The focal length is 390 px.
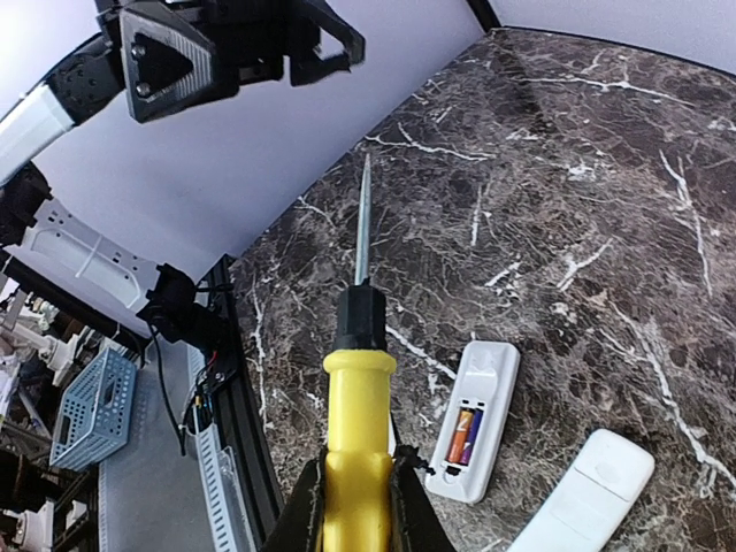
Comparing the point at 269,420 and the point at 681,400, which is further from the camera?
the point at 269,420

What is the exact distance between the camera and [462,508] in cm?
26.3

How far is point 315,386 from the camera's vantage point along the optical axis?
1.401 ft

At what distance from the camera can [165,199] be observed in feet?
2.14

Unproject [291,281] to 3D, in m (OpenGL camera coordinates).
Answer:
(-0.095, -0.006, -0.566)

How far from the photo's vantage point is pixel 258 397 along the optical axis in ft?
1.56

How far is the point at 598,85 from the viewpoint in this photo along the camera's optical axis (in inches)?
15.66

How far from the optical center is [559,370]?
0.911 ft

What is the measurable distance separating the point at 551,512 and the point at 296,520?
23.1cm

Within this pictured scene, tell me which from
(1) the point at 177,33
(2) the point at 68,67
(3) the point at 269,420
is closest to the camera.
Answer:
(1) the point at 177,33

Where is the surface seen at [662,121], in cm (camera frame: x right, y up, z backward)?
(33.3, 16.9, -31.5)

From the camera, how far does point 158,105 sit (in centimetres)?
17.0

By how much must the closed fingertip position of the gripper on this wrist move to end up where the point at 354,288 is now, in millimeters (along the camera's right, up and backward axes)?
(-1, 49, -13)

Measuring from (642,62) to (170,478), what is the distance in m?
0.88

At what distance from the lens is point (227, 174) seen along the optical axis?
2.194 feet

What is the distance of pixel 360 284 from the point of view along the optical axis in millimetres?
109

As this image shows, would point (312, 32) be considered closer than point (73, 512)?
Yes

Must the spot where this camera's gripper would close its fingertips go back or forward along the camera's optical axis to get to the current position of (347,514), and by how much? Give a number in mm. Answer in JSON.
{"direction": "back", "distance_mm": 26}

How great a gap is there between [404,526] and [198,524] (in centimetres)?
48.8

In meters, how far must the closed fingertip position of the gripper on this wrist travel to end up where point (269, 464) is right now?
0.36

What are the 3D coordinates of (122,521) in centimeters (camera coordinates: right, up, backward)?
(-40.8, -42.5, -50.9)

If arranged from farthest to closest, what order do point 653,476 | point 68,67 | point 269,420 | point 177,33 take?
1. point 269,420
2. point 68,67
3. point 653,476
4. point 177,33

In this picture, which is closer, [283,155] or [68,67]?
[68,67]

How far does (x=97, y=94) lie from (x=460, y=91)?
1.707 feet

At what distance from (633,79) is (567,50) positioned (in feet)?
0.47

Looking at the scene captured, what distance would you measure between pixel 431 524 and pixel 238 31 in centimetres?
26.3

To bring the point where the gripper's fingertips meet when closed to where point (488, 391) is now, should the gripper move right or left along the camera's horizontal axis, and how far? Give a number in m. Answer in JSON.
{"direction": "right", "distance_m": 0.102}
